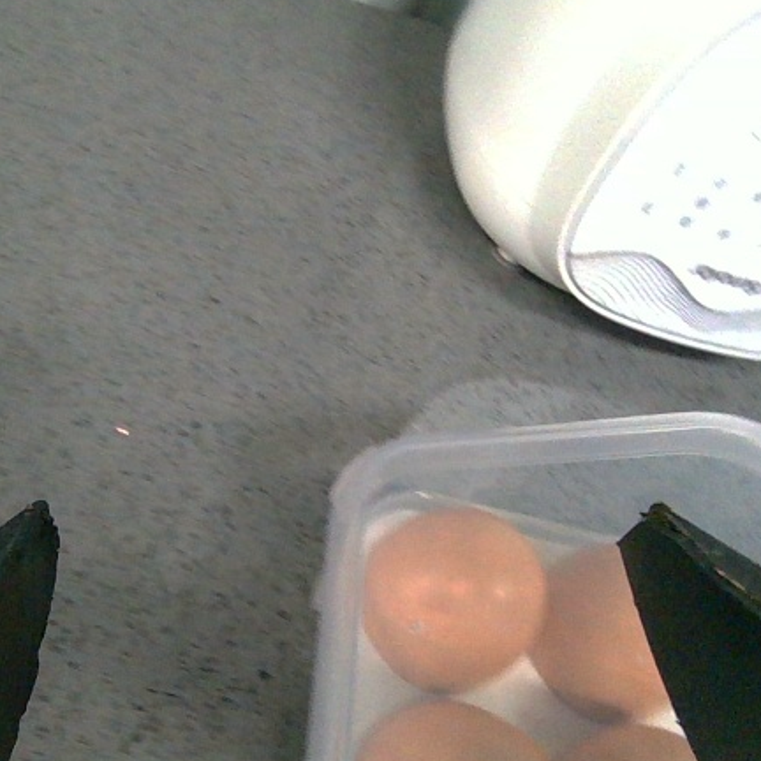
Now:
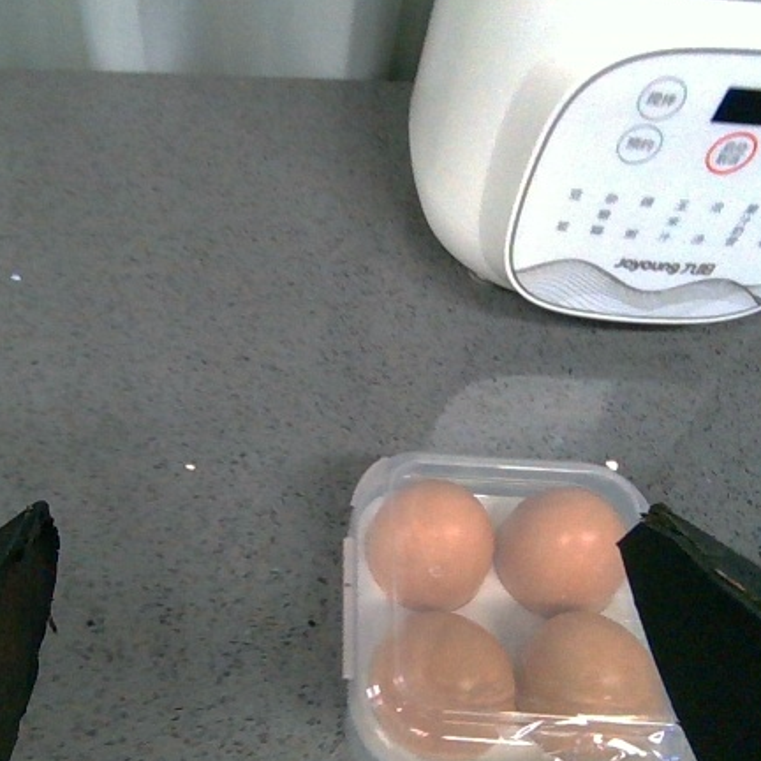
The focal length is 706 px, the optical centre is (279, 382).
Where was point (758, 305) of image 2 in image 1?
out of view
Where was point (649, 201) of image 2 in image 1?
[760, 198]
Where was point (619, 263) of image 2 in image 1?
[694, 269]
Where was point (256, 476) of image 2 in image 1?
[210, 457]
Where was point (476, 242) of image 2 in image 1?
[524, 211]
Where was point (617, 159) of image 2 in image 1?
[746, 134]
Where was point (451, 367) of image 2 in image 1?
[465, 358]
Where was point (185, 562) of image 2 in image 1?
[98, 565]
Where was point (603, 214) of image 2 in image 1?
[701, 203]
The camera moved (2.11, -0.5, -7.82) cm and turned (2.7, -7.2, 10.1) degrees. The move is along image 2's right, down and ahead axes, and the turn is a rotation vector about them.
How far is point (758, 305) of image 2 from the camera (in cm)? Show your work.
Match in image 1: out of view, so can't triangulate
Depth by eye ≈ 33.5 cm
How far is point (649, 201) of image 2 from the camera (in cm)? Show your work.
Match in image 1: (760, 198)
Lens distortion: small
Without the rotation = (760, 198) rotated by (-2.7, 7.2, -10.1) degrees = (852, 121)
Parallax in x = 852 - 649 = 203 px
Pixels from centre = 852 - 279 = 573 px
Depth = (focal length * move right - pixels from centre * move ahead) / parallax = (706 * 2.11 - 573 * (-7.82)) / 203 = (1489.66 - (-4480.86)) / 203 = 5970.52 / 203 = 29.4 cm
